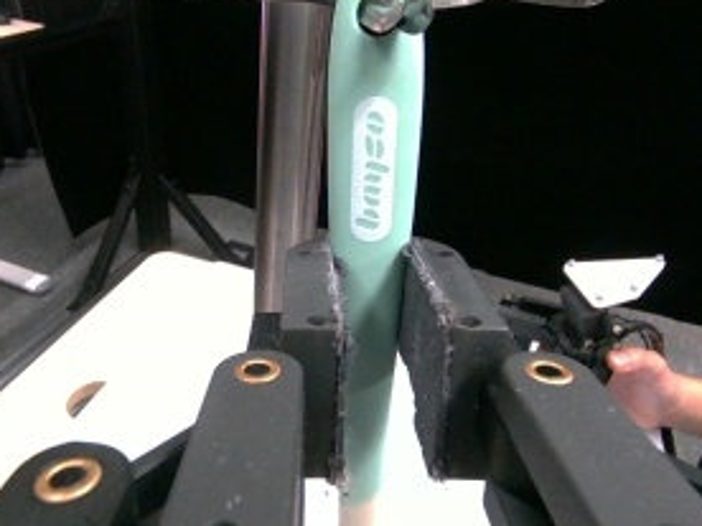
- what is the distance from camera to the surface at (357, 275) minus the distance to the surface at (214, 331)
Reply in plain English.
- About -49.2 cm.
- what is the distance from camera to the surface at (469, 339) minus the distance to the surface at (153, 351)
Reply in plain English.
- About -48.4 cm.
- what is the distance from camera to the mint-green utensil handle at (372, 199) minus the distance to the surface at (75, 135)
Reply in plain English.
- About -154.5 cm.
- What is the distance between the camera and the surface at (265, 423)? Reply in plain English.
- Somewhere near 6.1 cm.
